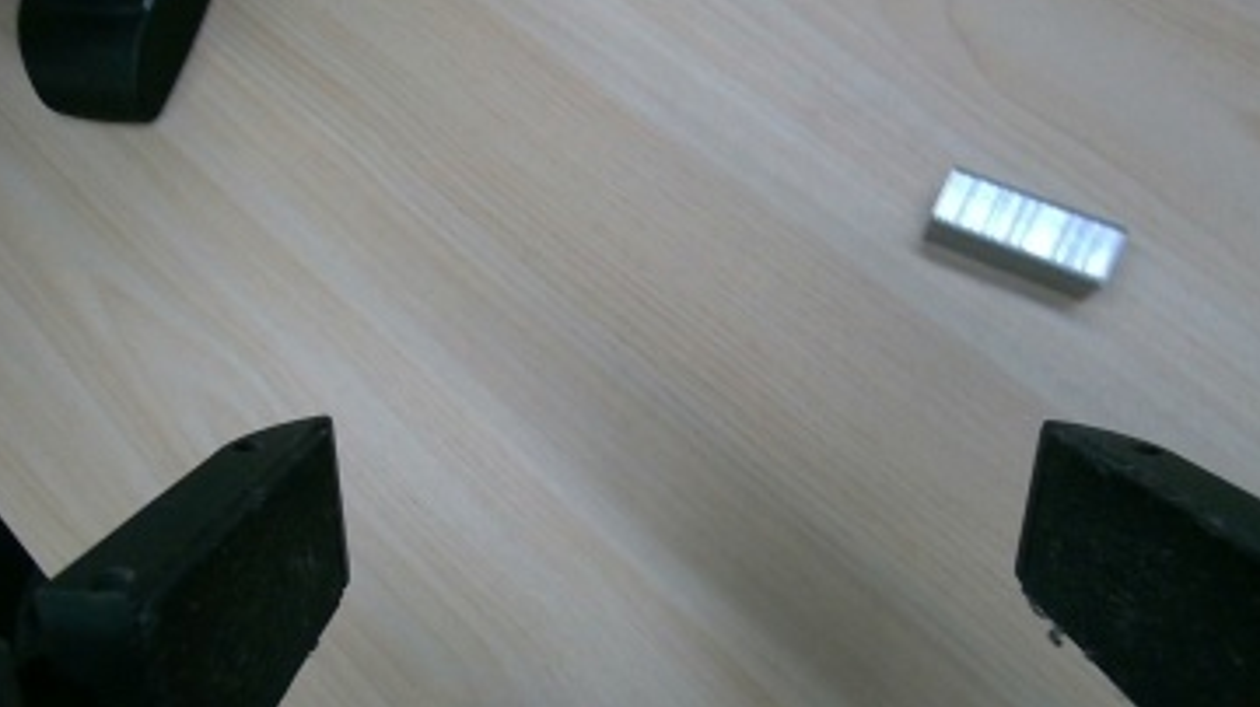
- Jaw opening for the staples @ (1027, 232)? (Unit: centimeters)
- 1.4 cm
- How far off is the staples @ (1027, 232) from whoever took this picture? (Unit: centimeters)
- 14.7 cm
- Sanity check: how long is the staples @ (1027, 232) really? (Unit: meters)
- 0.034 m
